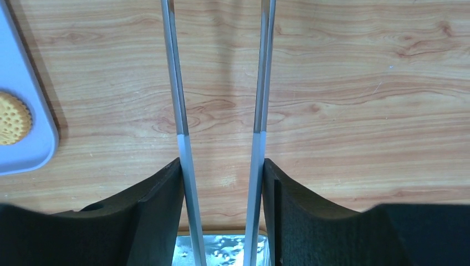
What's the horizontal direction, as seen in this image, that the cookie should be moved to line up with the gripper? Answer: right
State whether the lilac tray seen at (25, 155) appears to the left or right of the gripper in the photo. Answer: left
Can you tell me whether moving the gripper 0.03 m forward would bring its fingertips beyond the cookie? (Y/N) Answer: N
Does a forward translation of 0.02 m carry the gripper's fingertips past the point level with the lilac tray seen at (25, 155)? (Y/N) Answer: N
